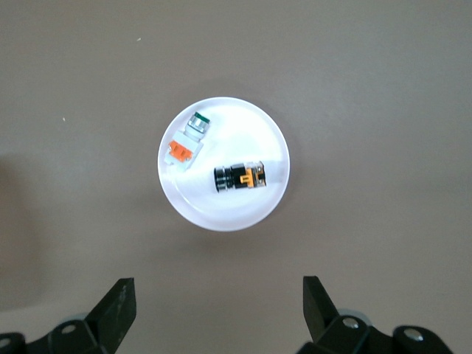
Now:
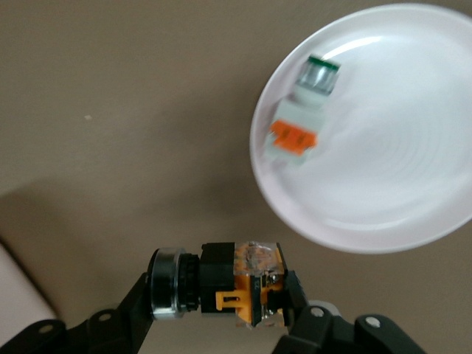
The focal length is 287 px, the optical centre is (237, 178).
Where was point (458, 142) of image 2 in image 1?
[265, 172]
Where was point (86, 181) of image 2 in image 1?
[48, 160]
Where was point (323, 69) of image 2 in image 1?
[200, 119]
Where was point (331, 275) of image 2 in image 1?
[196, 249]
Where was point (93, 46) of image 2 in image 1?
[81, 80]
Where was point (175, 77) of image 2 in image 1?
[125, 108]
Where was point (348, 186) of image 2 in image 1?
[210, 189]
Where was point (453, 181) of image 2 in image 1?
[263, 194]
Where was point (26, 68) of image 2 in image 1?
[33, 82]
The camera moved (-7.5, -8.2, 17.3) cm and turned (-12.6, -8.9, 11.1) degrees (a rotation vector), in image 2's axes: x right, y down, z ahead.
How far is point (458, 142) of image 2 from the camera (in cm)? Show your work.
In image 1: (265, 172)
Lens distortion: small
Corrected for the turn = (265, 172) rotated by (12.6, 8.9, -11.1) degrees = (304, 97)
Parallax in x = 304 − 458 = -154 px
Pixels from centre = 304 − 237 = 67 px
Depth = (focal length × move right − pixels from centre × move ahead) / parallax = (287 × (-7.5) − 67 × 17.3) / (-154) = (-2152.5 − 1159.1) / (-154) = -3311.6 / (-154) = 21.5 cm
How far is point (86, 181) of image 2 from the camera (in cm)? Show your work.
In image 1: (48, 160)
Lens distortion: small
Corrected for the turn = (48, 160) rotated by (12.6, 8.9, -11.1) degrees = (97, 130)
Parallax in y = 130 − 181 = -51 px
Pixels from centre = 130 − 178 = -48 px
Depth = (focal length × move down − pixels from centre × move ahead) / parallax = (287 × (-8.2) − (-48) × 17.3) / (-51) = (-2353.4 − (-830.4)) / (-51) = -1523 / (-51) = 29.9 cm
